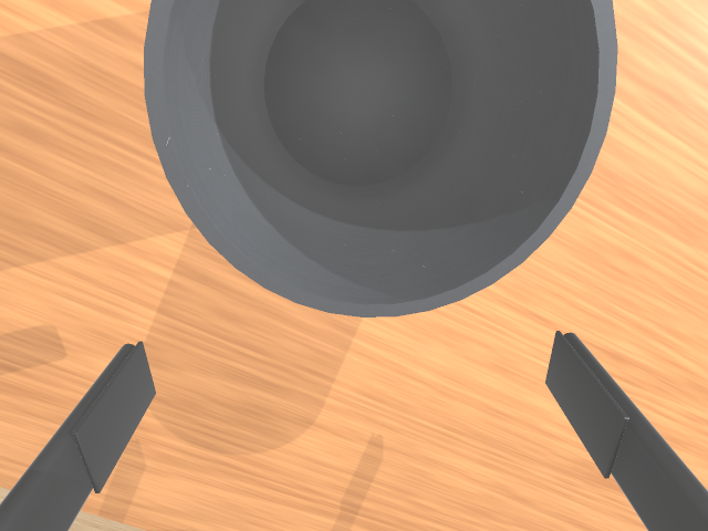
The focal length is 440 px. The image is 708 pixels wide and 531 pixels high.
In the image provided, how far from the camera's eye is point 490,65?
0.124 meters

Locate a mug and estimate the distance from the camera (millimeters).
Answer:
[378,137], 178 millimeters

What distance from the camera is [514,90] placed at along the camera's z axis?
110 mm

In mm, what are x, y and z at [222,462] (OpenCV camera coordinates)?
(-75, 112, 250)

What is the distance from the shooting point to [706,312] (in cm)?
22.0

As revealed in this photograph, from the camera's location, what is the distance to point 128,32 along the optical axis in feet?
0.539

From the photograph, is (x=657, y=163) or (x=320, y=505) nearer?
(x=657, y=163)

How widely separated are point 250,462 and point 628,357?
0.213 metres

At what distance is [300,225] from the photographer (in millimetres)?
120

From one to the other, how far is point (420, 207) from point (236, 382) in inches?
5.72

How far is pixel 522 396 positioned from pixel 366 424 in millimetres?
86

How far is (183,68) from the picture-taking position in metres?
0.080

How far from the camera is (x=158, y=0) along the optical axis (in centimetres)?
6.7

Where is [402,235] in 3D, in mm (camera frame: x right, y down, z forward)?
(14, -9, 124)

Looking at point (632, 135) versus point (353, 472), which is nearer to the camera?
point (632, 135)

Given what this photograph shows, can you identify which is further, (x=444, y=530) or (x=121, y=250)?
(x=444, y=530)

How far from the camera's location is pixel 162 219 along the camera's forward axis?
0.633 ft

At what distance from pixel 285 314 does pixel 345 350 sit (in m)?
0.036
